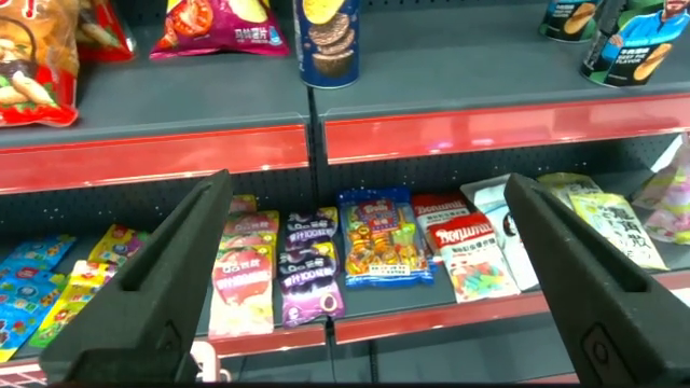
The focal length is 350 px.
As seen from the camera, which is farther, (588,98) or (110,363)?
(588,98)

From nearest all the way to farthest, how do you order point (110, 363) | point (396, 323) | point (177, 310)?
1. point (110, 363)
2. point (177, 310)
3. point (396, 323)

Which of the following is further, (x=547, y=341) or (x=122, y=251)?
(x=547, y=341)

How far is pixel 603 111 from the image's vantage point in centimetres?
34.6

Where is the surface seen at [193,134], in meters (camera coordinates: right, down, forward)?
(-0.138, -0.059, 0.306)

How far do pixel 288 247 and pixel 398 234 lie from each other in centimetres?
22.2

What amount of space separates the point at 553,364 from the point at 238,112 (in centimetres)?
105.9

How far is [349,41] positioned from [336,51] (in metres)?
0.016

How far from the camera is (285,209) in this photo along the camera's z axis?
79.2 centimetres

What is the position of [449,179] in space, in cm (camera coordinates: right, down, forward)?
(23.3, -5.0, 81.8)

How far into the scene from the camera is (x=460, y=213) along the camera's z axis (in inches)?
29.15

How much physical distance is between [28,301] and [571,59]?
0.958 m

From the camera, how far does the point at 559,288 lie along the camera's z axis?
0.324 feet

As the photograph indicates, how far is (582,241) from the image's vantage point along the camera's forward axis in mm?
96

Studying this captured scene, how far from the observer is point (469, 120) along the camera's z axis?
330 mm

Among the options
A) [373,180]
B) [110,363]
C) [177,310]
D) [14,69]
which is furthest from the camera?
[373,180]

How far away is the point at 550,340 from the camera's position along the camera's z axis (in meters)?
0.996

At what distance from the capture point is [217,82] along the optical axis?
0.374 m

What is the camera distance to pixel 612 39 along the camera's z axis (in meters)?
0.346

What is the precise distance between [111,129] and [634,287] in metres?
0.364

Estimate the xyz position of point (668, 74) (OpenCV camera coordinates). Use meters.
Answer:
(0.333, -0.133, 0.367)

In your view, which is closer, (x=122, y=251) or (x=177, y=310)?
(x=177, y=310)

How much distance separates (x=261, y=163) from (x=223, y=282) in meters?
0.387
